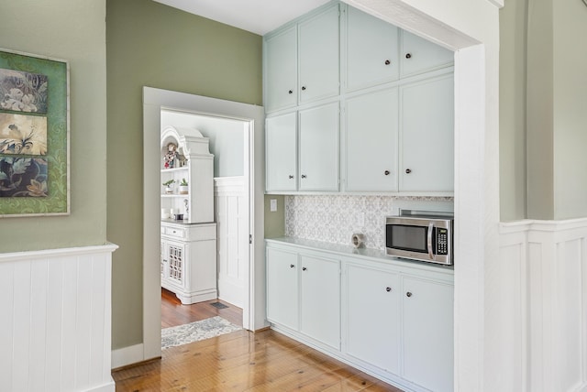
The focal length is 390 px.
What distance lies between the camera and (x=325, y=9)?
3.26 metres

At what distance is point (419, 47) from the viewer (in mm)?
2541

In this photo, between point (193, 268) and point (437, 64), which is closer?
point (437, 64)

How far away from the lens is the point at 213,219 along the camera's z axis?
508 cm

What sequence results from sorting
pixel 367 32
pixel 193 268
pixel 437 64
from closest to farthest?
1. pixel 437 64
2. pixel 367 32
3. pixel 193 268

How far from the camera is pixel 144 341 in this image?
3.17 metres

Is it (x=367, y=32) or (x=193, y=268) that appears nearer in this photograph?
(x=367, y=32)

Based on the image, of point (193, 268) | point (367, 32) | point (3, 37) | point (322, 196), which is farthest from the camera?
point (193, 268)

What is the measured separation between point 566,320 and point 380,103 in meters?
1.82

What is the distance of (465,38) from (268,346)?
2.86 metres

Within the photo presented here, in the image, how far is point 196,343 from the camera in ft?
11.7

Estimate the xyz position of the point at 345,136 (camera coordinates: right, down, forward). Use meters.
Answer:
(0.41, -0.47, 3.08)

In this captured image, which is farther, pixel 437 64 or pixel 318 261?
pixel 318 261

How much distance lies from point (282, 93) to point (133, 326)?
242cm

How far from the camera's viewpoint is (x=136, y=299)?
3.17 metres

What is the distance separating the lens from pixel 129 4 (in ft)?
10.3

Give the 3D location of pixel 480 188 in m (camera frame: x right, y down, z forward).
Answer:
(0.96, -0.04, 2.00)

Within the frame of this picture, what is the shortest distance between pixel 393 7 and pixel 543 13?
1318 millimetres

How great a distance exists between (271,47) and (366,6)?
252 cm

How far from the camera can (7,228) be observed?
2.04m

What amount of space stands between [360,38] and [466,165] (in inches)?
56.2

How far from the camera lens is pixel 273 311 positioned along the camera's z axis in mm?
3799

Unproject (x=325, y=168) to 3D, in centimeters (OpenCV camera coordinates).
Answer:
(27, -23, 327)
